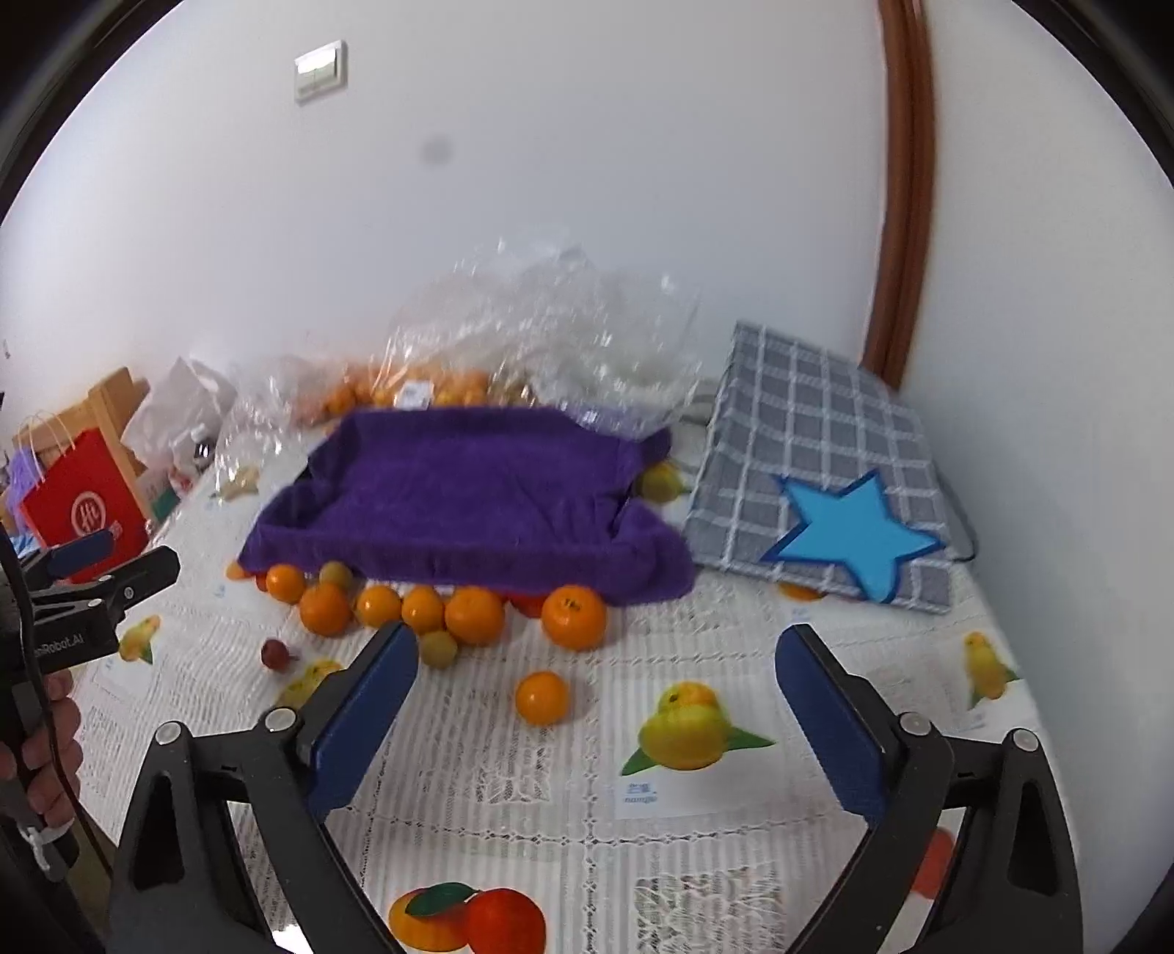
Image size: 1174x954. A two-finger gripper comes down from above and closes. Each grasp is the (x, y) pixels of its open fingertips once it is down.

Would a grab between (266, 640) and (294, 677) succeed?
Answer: Yes

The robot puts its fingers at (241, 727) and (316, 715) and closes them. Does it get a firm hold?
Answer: No

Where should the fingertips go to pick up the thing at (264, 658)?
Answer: [[260, 679], [297, 640]]

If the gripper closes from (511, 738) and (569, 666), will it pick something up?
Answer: Yes

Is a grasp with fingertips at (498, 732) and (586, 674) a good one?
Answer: Yes

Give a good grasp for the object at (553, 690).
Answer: [[500, 713], [586, 693]]

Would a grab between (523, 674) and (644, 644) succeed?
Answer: No

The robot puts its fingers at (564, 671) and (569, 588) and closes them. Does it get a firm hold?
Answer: Yes

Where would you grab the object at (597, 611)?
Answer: [[528, 630], [621, 624]]

